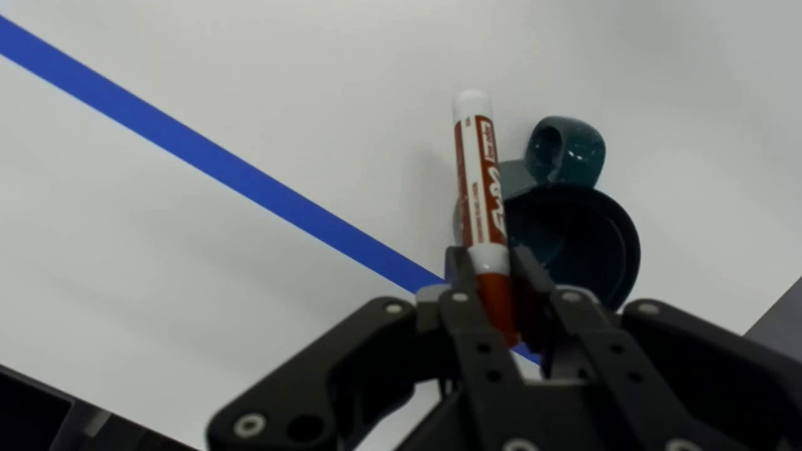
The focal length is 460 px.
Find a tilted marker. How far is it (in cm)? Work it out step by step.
Location: (482, 201)
Endpoints: (462, 221), (504, 216)
Size in pixels = √((504 − 462)² + (221 − 216)²) = 42 px
True size ≈ 1.6 cm
Distance = focal length × true size ÷ size in pixels = 460 × 1.6 ÷ 42 = 17.5 cm
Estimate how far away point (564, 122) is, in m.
0.284
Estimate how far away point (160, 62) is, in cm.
30.5
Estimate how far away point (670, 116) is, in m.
0.326
